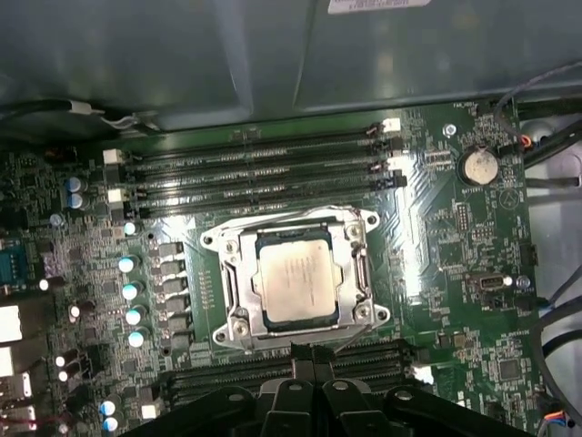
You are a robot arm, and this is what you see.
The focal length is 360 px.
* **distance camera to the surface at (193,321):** 0.208 m.
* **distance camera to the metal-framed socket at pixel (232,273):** 0.204 m.
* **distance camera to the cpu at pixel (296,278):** 0.202 m.
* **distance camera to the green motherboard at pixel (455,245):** 0.215 m.
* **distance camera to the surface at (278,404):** 0.096 m.
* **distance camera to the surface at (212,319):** 0.208 m.
